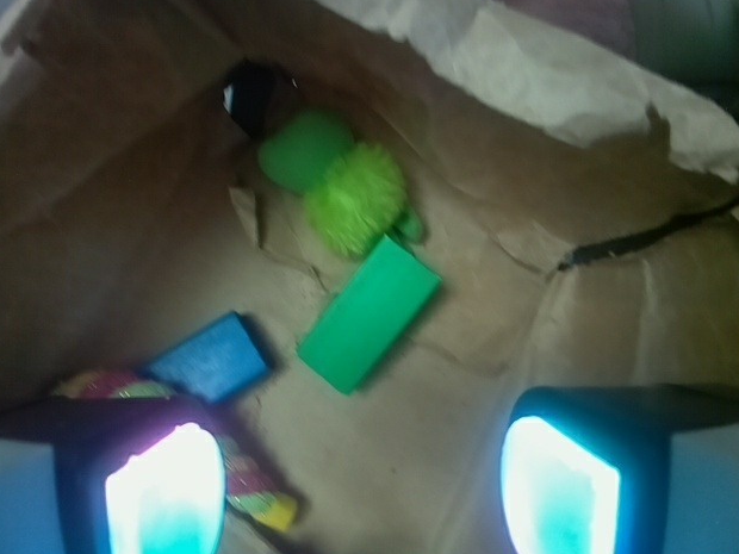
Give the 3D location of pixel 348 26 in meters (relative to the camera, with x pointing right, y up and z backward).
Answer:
(-0.004, 0.050, -0.077)

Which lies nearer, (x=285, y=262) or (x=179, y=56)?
(x=179, y=56)

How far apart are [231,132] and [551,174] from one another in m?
0.145

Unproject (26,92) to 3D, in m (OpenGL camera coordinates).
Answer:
(-0.083, 0.045, -0.084)

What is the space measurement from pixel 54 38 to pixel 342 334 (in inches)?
5.25

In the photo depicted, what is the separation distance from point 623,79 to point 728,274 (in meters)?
0.059

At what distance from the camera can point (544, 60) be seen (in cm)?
8.0

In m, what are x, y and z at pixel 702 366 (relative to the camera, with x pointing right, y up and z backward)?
(0.090, -0.024, -0.102)

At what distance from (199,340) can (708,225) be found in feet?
0.592

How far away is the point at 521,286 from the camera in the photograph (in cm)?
19.1

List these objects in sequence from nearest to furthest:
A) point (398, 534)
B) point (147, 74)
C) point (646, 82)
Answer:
point (646, 82) → point (147, 74) → point (398, 534)

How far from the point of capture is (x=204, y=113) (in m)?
0.178

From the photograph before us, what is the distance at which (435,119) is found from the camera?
0.474 feet

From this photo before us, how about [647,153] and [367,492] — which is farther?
[367,492]

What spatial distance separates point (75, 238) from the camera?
151 millimetres

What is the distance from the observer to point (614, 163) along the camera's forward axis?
11.2 cm

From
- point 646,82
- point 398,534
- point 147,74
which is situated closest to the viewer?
point 646,82

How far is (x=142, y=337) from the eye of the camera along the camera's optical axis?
0.179 meters

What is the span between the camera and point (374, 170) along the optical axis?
0.164 meters

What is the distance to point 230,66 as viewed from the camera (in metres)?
0.130

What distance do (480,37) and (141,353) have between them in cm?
18.5

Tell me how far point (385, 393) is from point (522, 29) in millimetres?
147

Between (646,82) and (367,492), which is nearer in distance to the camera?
(646,82)
